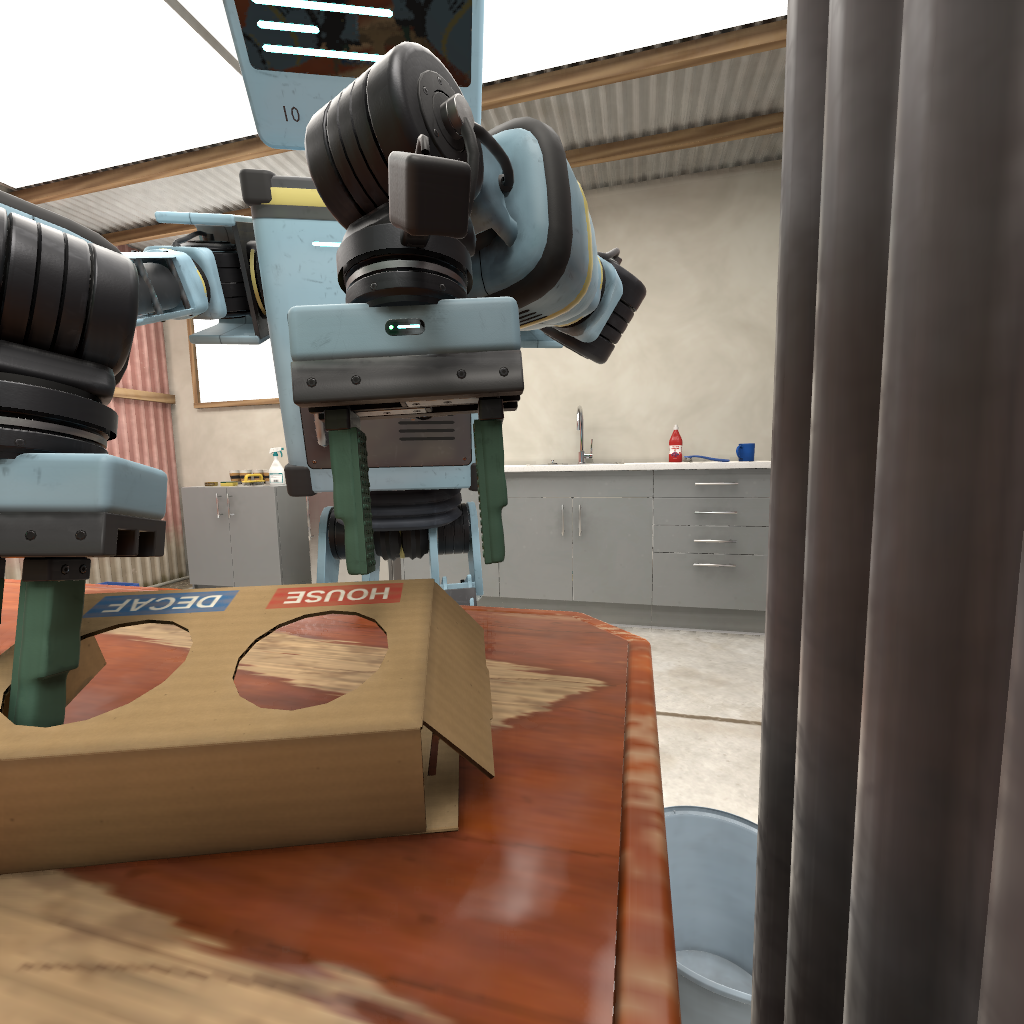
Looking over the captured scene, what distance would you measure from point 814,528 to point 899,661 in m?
0.089

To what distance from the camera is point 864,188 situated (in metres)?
0.219

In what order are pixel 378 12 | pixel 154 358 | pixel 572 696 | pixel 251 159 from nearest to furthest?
pixel 572 696 → pixel 378 12 → pixel 251 159 → pixel 154 358

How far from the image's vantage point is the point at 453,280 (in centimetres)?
24.1

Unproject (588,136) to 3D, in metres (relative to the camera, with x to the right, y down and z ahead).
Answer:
(0.400, -1.961, 2.515)

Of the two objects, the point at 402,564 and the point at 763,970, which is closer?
the point at 763,970

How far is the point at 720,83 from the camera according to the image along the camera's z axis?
7.089ft

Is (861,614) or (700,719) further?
(700,719)

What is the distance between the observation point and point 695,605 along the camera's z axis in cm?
253.8

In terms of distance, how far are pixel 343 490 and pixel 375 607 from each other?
0.076m

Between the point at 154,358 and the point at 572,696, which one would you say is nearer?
the point at 572,696

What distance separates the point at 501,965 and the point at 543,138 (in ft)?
1.319

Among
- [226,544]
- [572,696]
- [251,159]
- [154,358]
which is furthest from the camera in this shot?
[154,358]

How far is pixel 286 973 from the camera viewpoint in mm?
157

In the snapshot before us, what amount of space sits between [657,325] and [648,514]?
4.108ft

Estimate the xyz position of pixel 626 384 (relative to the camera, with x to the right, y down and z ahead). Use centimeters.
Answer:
(72.7, -80.9, 305.5)

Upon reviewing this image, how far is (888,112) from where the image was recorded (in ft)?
0.693

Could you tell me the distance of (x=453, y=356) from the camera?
23.4cm

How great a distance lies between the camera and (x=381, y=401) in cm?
23.7

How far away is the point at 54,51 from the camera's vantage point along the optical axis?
1.908 metres

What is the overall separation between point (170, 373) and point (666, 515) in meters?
4.018

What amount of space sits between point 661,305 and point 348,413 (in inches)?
123.49

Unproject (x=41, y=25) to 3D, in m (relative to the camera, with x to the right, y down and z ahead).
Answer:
(-1.754, -1.814, 1.795)
